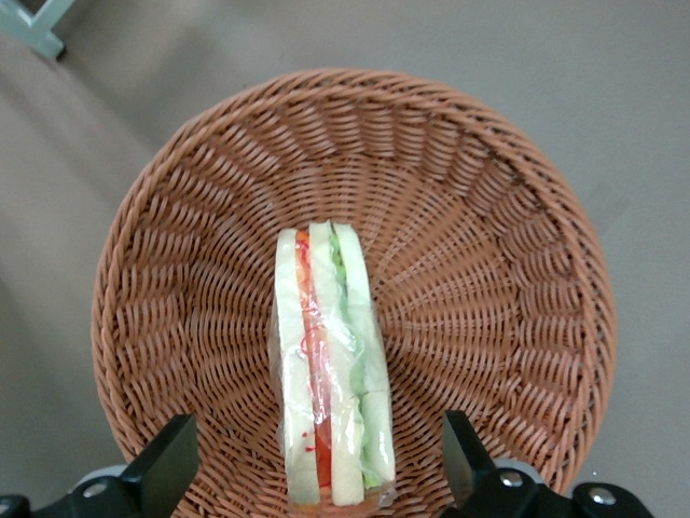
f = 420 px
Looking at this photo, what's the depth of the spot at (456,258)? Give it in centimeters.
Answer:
26.6cm
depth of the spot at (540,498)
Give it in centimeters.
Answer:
9.8cm
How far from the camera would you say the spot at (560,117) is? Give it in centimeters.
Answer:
27.3cm
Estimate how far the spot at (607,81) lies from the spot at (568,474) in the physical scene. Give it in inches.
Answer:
9.5in
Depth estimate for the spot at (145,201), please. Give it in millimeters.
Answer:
238mm
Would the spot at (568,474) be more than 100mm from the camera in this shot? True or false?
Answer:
true
